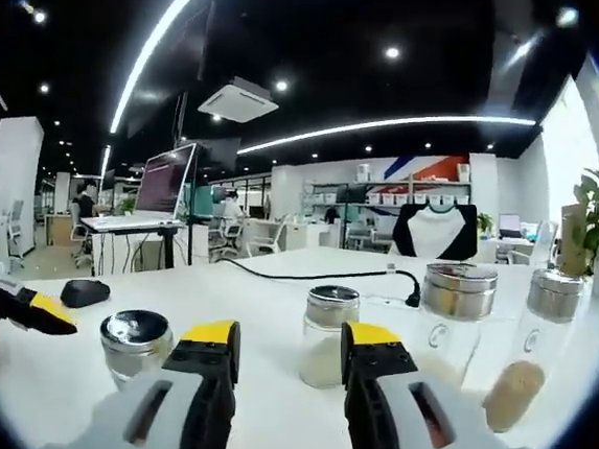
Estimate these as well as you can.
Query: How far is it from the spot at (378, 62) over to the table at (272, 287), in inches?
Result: Looks like 121.4 in.
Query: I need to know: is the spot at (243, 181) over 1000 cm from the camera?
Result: no
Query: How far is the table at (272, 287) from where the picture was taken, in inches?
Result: 17.6 in or so.
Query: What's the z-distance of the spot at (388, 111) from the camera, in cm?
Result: That's 344.6 cm.
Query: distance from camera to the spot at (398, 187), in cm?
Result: 463.0 cm from the camera.
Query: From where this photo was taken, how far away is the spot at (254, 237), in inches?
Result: I'd estimate 153.5 in.
